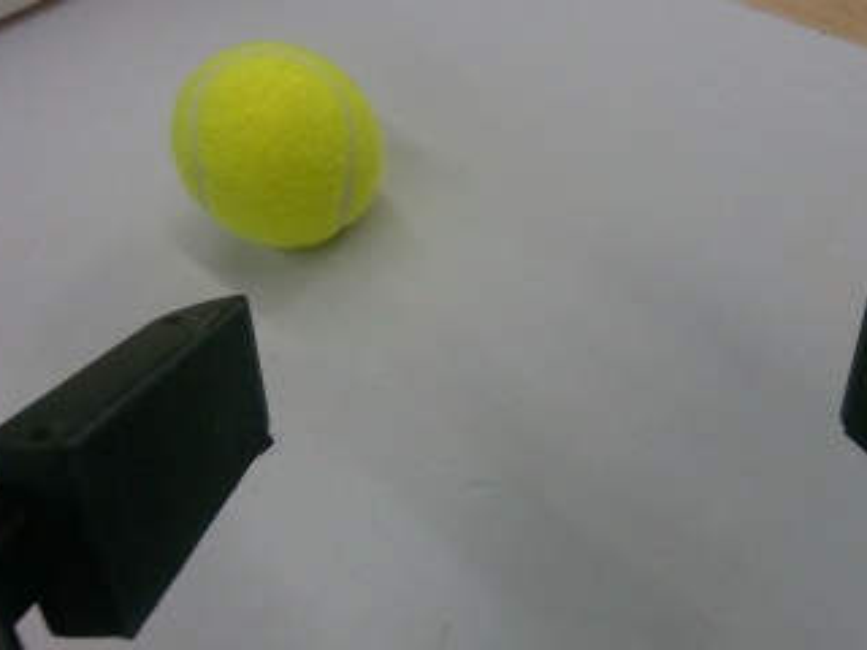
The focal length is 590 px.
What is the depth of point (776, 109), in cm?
26.6
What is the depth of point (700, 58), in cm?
28.9
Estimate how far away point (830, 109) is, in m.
0.266
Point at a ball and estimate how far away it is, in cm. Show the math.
Pixel: (277, 144)
Endpoints: (209, 212), (345, 76)
Size in the image = √((345 − 209)² + (212 − 76)²) = 192 px
Physical size ≈ 6.2 cm
Depth = focal length × physical size / size in the image = 590 × 6.2 / 192 = 19.1 cm
